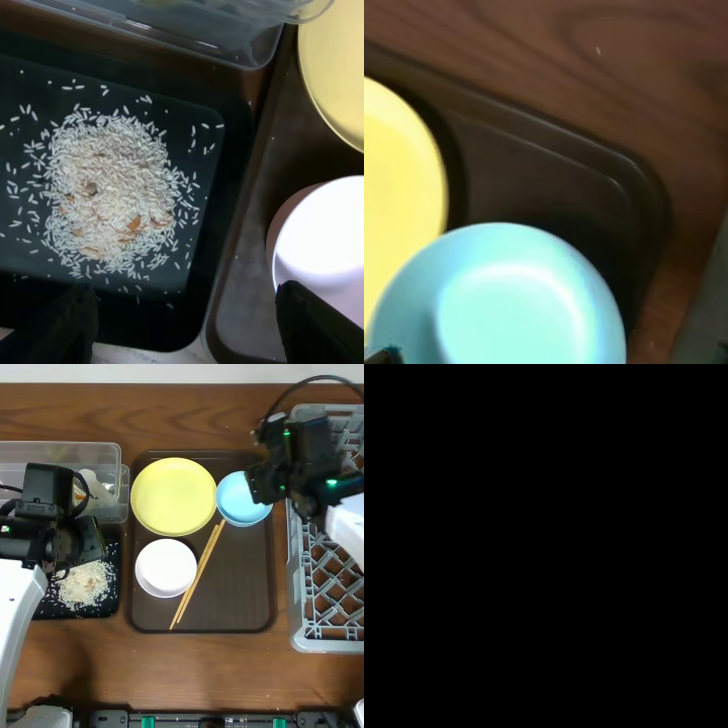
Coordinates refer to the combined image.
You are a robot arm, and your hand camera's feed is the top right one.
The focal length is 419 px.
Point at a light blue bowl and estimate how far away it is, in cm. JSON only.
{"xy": [508, 327], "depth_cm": 22.4}
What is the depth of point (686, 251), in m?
0.24
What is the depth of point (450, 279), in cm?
20.6
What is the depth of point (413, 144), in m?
0.24
